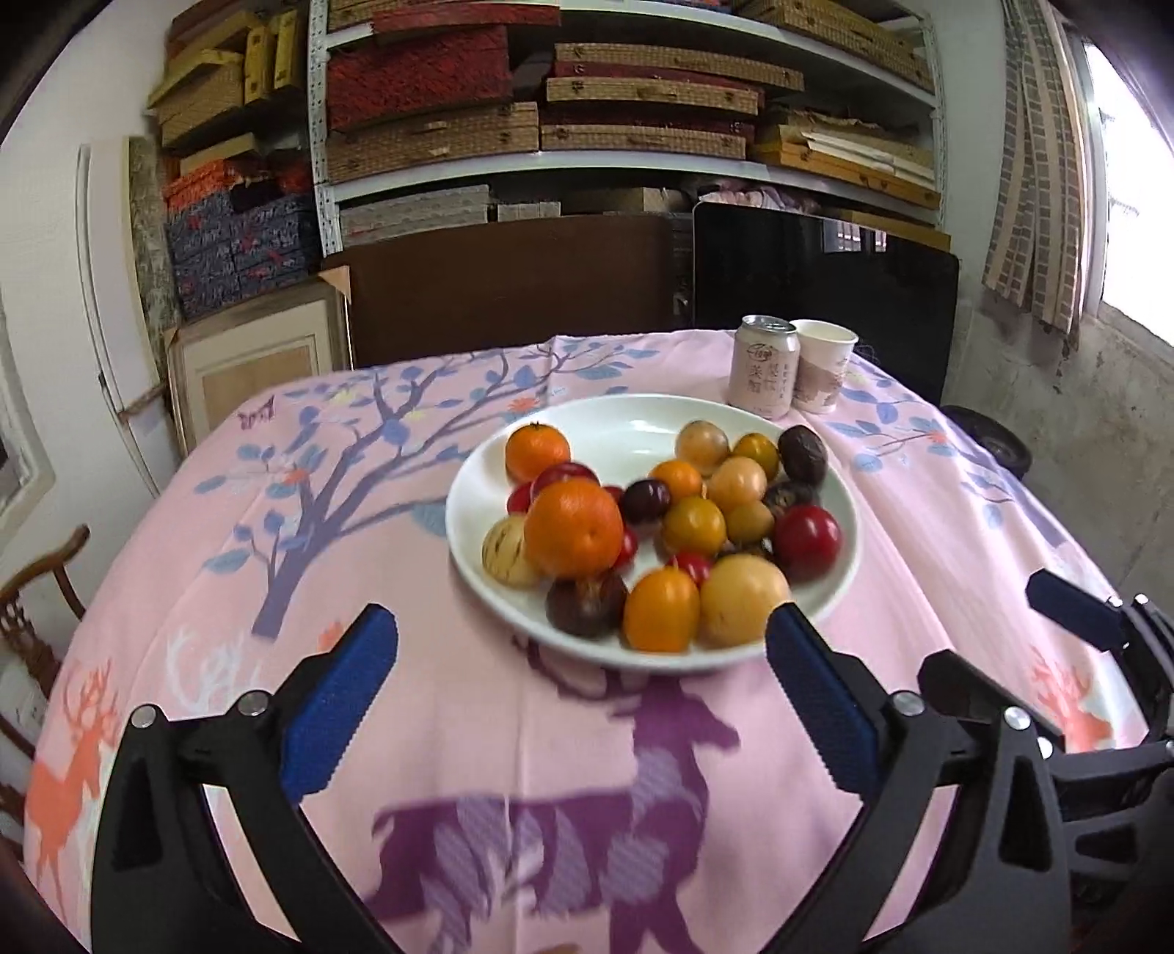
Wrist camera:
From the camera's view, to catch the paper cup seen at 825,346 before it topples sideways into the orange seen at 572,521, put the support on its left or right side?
left
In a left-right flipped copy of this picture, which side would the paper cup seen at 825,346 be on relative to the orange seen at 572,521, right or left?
left
